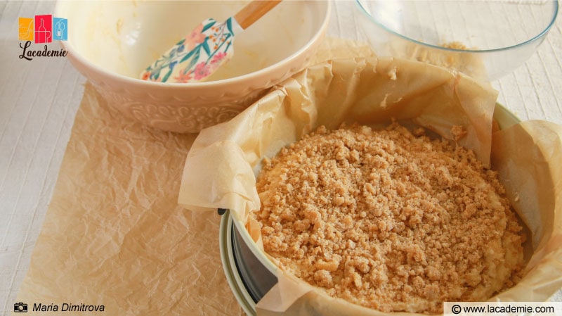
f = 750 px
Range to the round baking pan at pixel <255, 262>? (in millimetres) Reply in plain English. The round baking pan at pixel <255, 262> is at a depth of 491 mm.
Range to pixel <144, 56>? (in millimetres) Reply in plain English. Pixel <144, 56> is at a depth of 699 mm.
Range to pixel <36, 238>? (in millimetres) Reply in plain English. Pixel <36, 238> is at a depth of 579 mm.
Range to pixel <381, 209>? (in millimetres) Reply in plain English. Pixel <381, 209> is at a depth of 526 mm.
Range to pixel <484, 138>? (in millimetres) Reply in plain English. Pixel <484, 138> is at a depth of 565 mm.
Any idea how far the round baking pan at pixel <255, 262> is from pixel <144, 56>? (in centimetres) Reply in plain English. A straight line from the round baking pan at pixel <255, 262> to pixel <144, 56> would be 28.5 cm long.
